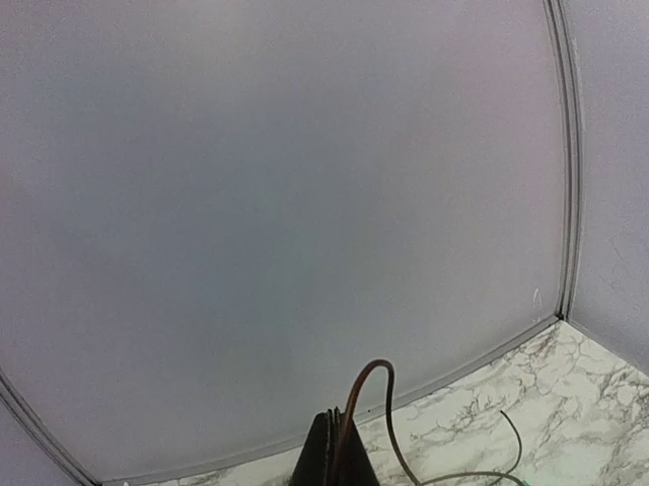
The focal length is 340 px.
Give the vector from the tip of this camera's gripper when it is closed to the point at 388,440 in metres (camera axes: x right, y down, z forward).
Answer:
(0.103, 0.289, 0.449)

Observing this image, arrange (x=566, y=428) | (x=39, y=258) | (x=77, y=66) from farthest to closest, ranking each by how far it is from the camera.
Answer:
(x=566, y=428)
(x=39, y=258)
(x=77, y=66)

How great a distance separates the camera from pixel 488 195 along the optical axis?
0.552 metres

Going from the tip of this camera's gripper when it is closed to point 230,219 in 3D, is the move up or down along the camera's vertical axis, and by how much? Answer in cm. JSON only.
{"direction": "up", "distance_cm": 9.4}

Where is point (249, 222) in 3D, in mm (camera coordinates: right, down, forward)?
(-109, -37, 453)

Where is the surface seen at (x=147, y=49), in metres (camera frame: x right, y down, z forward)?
(-0.233, -0.255, 0.341)

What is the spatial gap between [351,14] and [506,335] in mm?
699

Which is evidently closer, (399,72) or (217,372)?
(399,72)

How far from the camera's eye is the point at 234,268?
467 mm

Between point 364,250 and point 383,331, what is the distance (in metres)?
0.157

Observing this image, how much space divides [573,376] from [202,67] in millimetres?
823

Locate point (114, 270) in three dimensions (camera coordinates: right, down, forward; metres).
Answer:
(-0.305, 0.030, 0.416)

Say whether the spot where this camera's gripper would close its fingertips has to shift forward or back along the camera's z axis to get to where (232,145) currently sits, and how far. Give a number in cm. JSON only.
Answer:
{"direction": "forward", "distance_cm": 32.2}

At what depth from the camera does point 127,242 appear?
411 millimetres

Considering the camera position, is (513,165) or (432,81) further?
(513,165)

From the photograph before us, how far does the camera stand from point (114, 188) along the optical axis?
0.385 m

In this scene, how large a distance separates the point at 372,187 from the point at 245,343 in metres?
0.305

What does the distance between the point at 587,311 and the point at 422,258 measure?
49.8 centimetres

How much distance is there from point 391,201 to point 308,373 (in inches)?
12.40

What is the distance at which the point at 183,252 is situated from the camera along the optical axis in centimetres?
43.9

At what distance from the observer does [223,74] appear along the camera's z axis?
1.252 ft

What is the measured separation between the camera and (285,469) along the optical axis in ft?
1.728

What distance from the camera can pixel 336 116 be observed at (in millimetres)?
440

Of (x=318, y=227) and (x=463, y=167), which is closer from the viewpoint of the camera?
(x=318, y=227)

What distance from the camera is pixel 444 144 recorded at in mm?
498

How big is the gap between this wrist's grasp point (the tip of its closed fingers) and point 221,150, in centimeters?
39.4

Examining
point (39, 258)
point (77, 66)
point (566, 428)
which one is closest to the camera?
point (77, 66)
